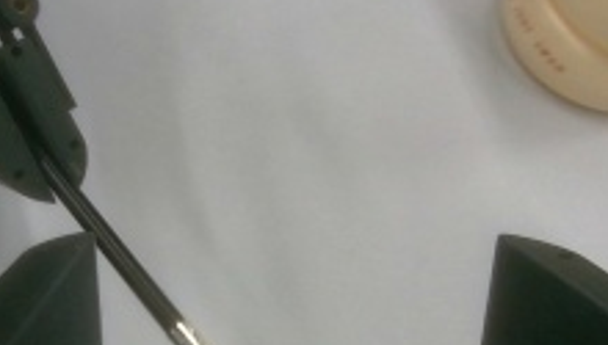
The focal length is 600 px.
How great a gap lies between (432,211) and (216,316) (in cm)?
10.3

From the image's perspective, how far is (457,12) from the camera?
0.317 m

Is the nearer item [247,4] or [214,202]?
[214,202]

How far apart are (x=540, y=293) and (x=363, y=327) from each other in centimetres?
14.4

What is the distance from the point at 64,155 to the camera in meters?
0.153

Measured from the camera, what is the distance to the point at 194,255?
0.222m

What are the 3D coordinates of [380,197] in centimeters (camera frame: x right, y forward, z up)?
(3.1, 25.5, -1.1)

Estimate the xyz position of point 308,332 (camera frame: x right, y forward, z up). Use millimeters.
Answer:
(1, 220, -60)

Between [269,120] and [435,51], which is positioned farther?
[435,51]

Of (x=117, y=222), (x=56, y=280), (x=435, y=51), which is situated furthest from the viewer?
(x=435, y=51)

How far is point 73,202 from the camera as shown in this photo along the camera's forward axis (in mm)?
158

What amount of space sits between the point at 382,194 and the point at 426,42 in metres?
0.088

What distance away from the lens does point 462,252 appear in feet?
0.833

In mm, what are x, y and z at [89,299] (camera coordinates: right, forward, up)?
(-35, 94, -21)

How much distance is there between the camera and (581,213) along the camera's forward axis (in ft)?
0.918

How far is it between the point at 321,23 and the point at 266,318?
0.144 meters

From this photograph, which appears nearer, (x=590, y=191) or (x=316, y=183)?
(x=316, y=183)

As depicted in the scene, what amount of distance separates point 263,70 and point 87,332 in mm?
194

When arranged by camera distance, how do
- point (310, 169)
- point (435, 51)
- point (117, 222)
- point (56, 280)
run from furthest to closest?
point (435, 51) → point (310, 169) → point (117, 222) → point (56, 280)

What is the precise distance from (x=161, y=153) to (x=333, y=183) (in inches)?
2.80

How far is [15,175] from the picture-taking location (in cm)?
14.4

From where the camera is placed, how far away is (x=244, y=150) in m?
0.249

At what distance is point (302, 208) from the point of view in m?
0.243
